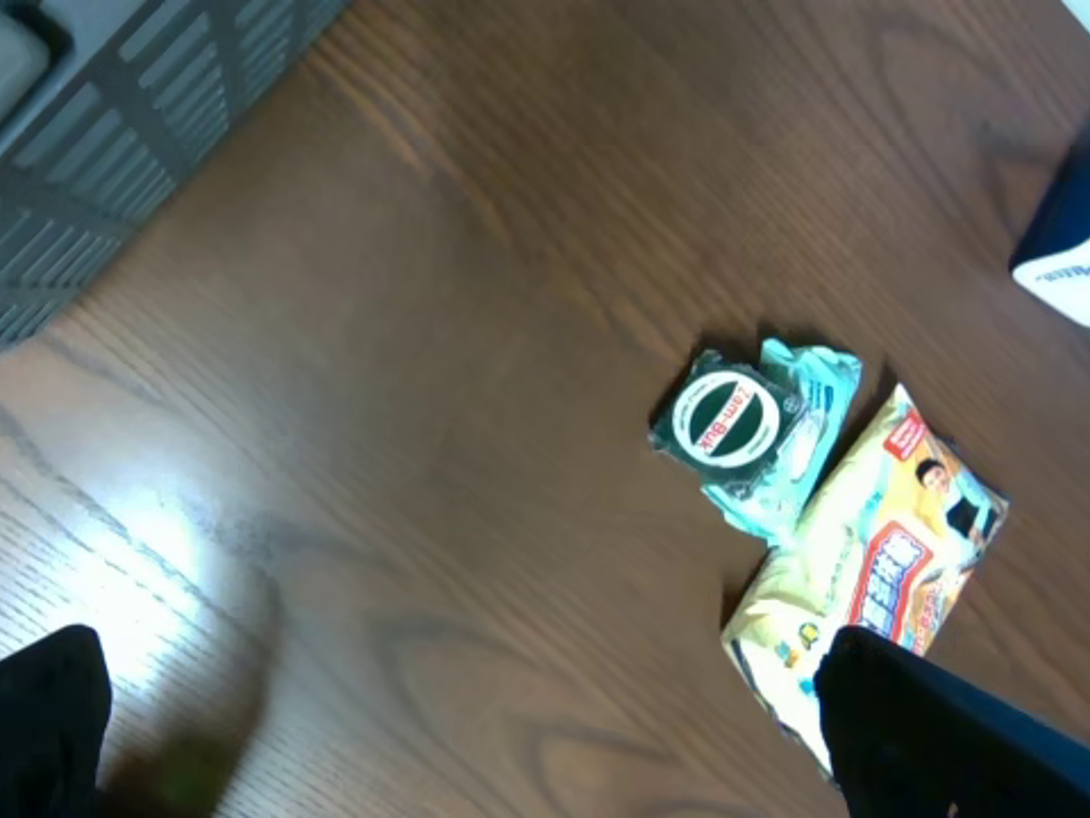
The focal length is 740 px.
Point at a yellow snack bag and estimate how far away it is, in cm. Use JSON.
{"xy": [902, 519], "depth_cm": 43.5}
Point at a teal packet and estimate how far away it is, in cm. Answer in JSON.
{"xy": [811, 371], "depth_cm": 42.0}
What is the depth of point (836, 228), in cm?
44.8
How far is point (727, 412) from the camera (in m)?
0.404
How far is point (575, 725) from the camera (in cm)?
45.1
